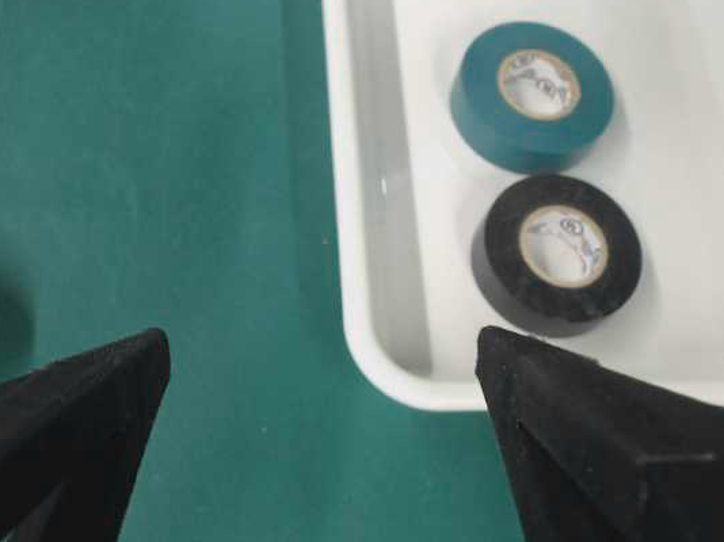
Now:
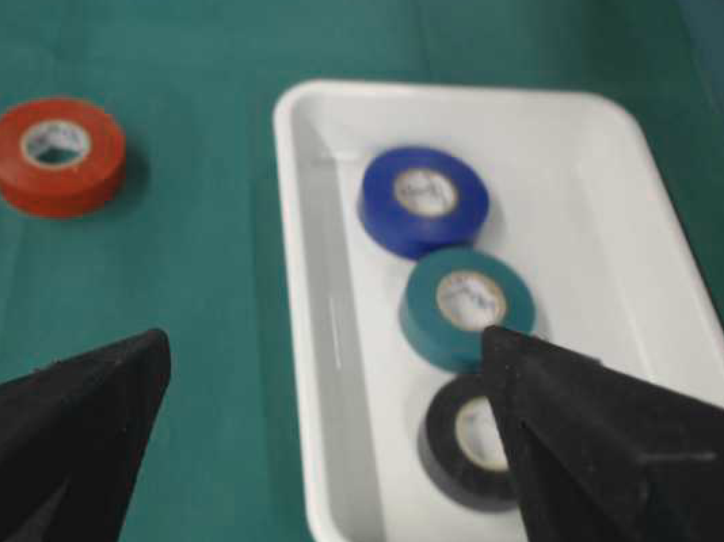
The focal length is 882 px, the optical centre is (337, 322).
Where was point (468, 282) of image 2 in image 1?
[538, 69]
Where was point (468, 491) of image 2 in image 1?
[532, 311]
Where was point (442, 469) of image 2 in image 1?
[502, 286]
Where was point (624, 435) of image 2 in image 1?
on the gripper
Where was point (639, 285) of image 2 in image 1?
out of view
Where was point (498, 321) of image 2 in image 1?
[566, 114]
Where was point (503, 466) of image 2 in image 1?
[574, 285]
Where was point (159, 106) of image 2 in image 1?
out of view
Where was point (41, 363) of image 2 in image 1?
[35, 151]
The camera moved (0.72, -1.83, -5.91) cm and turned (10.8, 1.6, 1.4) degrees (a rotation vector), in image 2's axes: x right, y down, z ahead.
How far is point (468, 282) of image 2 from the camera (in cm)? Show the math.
Match in image 1: (538, 69)
Lens distortion: small
Corrected for the turn = (538, 69) rotated by (-10.8, -1.6, -1.4) degrees = (502, 238)
Shift in y = 238 - 282 = -44 px
Pixels from centre = 238 - 322 = -84 px
Depth = (focal length * move down - pixels from centre * move ahead) / shift = (882 * (-1.83) - (-84) * (-5.91)) / (-44) = (-1614.06 - 496.44) / (-44) = -2110.5 / (-44) = 48.0 cm
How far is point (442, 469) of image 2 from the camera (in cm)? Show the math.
Match in image 1: (502, 286)
Lens distortion: small
Corrected for the turn = (502, 286) rotated by (-10.8, -1.6, -1.4) degrees = (479, 449)
Shift in x = 479 - 442 = 37 px
Pixels from centre = 479 - 337 = 142 px
Depth = (focal length * move right - pixels from centre * move ahead) / shift = (882 * 0.72 - 142 * (-5.91)) / 37 = (635.04 - (-839.22)) / 37 = 1474.26 / 37 = 39.8 cm
